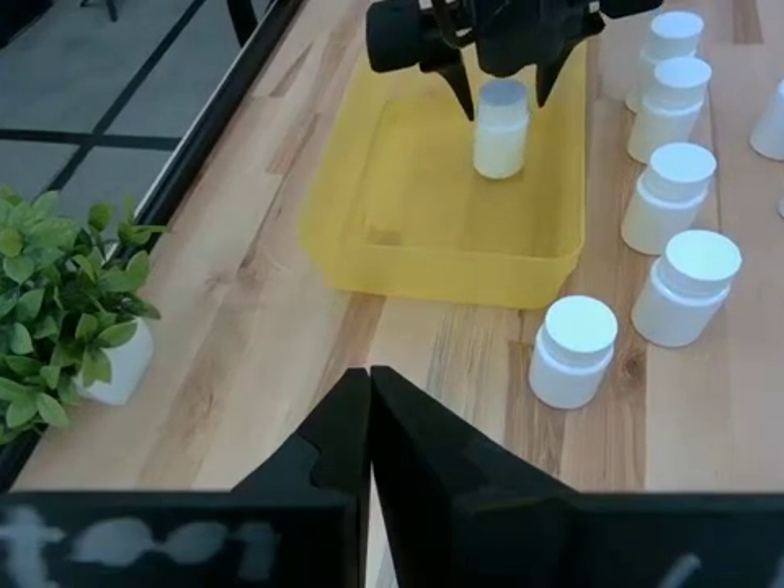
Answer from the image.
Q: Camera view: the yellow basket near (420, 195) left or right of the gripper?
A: right
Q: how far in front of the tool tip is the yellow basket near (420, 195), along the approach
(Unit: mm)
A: 358
